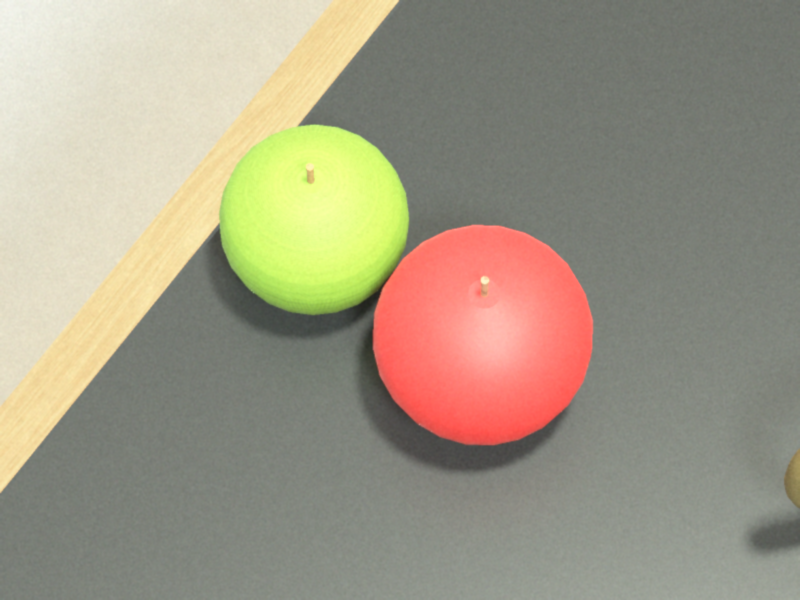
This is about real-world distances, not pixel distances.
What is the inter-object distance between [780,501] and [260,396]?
17.2 cm

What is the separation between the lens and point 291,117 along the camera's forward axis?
2.142 meters

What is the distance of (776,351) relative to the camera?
3.421 feet

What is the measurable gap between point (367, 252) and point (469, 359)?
0.056m

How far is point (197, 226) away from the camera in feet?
6.919

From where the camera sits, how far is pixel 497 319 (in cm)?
97.9

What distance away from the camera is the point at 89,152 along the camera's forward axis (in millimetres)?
1943

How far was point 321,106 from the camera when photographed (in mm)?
1081

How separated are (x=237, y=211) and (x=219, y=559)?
0.365 ft

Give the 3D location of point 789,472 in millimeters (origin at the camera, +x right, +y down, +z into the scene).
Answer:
(117, 52, 959)

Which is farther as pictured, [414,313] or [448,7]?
[448,7]

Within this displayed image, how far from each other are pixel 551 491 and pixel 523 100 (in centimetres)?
14.2

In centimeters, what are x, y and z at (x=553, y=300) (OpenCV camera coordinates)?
(4.8, 0.0, 98.7)

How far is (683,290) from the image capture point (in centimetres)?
105.2

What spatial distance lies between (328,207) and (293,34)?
1.153 metres

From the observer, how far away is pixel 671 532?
3.338ft

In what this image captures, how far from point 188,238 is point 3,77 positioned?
0.357m

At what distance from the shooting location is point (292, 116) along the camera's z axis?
7.027 ft

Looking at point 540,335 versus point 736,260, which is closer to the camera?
point 540,335

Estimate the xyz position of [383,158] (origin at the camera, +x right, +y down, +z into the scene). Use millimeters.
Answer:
(-5, -46, 1026)
